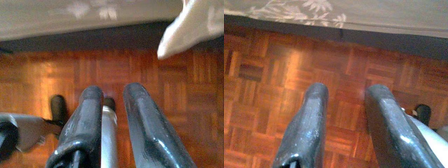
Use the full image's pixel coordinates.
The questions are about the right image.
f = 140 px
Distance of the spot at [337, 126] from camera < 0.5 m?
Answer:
Nope.
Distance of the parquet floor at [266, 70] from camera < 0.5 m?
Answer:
Nope.
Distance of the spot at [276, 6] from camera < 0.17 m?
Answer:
Nope.
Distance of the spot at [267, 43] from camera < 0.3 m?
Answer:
Nope.
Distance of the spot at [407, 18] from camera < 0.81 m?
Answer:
Yep.
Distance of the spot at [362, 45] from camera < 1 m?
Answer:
Yep.
